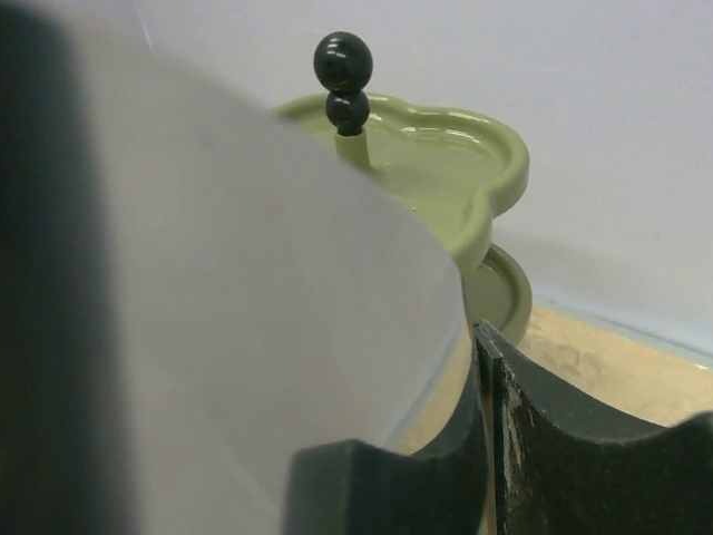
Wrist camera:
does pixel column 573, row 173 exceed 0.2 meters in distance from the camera yes
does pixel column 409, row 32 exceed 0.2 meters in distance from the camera yes
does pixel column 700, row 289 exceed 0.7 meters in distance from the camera no
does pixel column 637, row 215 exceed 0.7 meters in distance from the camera no
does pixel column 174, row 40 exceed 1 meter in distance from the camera no
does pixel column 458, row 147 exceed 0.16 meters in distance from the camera yes
